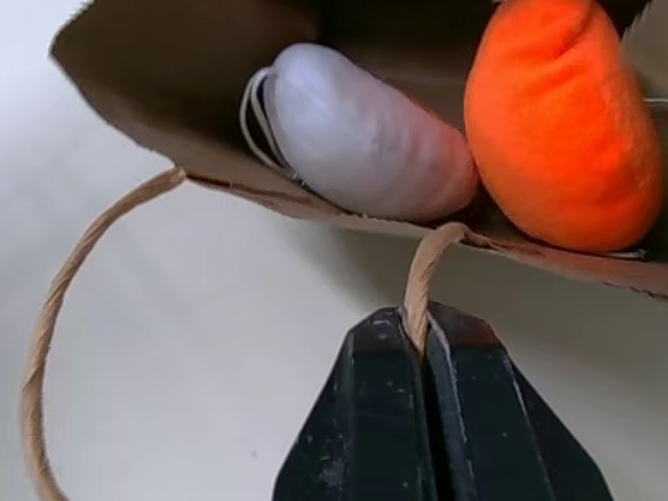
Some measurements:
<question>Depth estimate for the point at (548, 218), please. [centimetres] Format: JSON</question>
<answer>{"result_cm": 19.1}</answer>
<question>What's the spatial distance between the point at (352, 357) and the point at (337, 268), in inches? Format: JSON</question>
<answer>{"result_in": 7.9}</answer>
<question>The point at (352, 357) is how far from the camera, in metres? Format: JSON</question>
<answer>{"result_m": 0.076}</answer>
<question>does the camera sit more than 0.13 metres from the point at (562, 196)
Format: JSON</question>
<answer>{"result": true}</answer>
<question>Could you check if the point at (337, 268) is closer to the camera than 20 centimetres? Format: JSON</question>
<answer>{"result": false}</answer>
